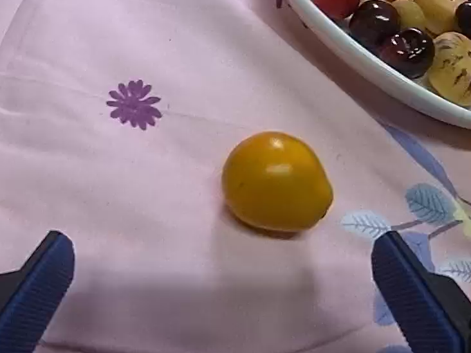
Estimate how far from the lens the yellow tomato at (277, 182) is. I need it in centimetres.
13.7 cm.
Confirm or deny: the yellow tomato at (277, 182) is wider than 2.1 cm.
Yes.
